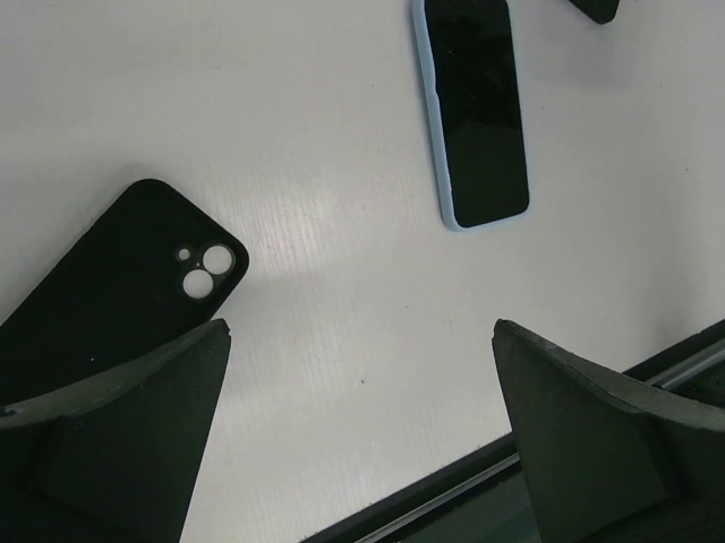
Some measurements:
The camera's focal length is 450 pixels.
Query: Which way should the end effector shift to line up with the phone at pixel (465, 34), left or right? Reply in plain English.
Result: Going by the photo, right.
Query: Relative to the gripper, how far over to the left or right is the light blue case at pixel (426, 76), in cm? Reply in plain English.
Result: My estimate is 4.3 cm right.
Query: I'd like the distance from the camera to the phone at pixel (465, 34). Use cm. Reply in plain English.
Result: Somewhere near 30.5 cm.
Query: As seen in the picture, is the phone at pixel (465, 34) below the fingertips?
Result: No.
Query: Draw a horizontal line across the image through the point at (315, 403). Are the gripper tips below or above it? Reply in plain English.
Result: In the image, the gripper tips are above the point at (315, 403).
